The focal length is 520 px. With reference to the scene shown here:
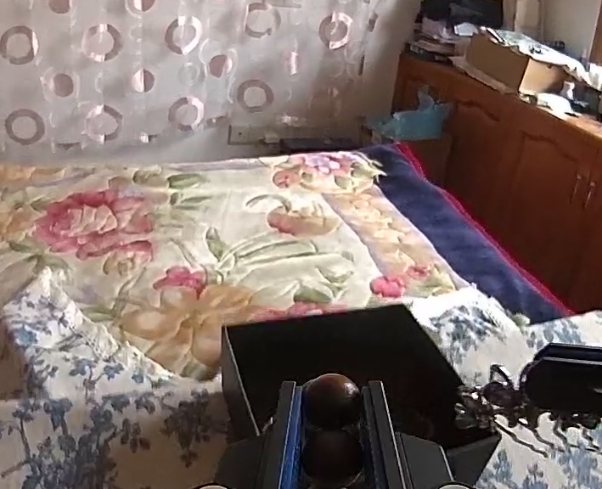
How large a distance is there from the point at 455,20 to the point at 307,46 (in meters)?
0.625

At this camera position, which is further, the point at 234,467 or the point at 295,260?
the point at 295,260

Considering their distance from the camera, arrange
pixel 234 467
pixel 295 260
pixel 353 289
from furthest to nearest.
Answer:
1. pixel 295 260
2. pixel 353 289
3. pixel 234 467

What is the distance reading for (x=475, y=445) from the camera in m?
0.247

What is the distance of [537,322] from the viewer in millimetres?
918

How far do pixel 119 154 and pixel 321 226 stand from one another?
118.3 centimetres

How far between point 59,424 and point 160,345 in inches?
18.47

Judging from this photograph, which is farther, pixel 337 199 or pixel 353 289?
pixel 337 199

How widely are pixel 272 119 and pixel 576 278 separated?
1.347 m

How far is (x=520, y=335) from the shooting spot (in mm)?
420

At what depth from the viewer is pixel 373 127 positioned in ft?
6.652

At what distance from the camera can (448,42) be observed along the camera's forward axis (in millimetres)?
2013

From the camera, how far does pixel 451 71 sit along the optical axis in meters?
1.936

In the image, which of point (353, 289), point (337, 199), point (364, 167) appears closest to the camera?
point (353, 289)

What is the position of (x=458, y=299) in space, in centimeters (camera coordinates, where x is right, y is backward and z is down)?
(29.4, -94.0, 10.1)

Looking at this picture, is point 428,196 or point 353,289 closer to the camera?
point 353,289

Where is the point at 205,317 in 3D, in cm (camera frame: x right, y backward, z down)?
(-15.5, -82.8, 11.6)

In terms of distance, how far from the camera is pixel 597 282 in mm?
1403

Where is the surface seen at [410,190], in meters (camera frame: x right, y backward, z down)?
(0.291, -1.369, -0.145)

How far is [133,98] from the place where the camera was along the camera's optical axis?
1.907 meters

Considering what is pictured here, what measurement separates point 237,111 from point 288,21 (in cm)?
42.4

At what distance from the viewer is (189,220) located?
112.8cm

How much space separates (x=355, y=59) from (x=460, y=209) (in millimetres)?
1087
